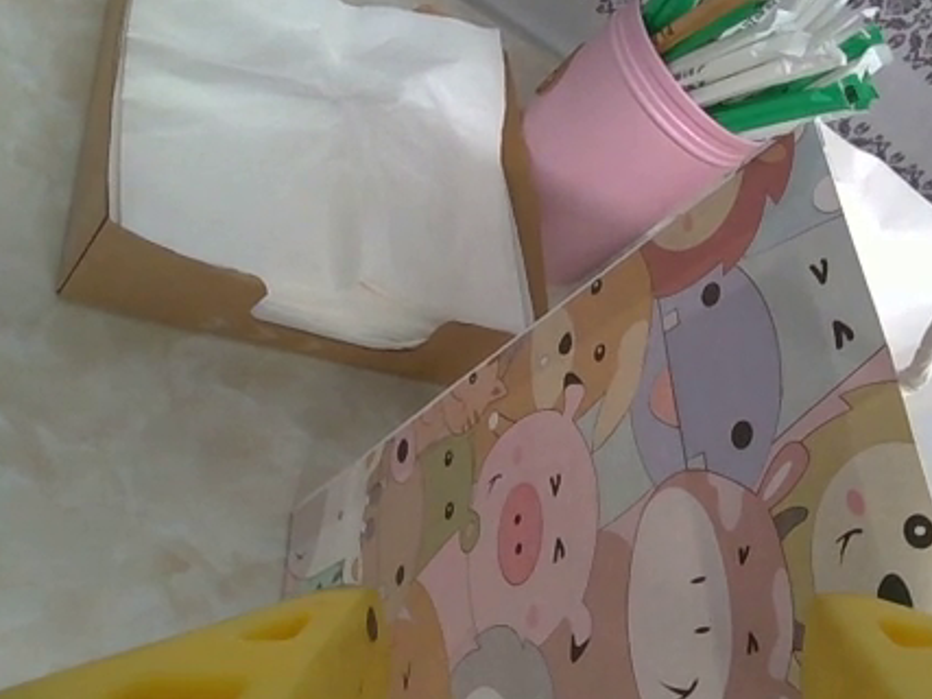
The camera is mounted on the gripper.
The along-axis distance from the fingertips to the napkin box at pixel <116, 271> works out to 223 mm.
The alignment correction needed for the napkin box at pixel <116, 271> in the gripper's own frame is 179 mm to the left and 52 mm down.
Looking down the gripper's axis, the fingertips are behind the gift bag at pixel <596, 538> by 89 mm.
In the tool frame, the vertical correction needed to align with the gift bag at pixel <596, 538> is 63 mm down.
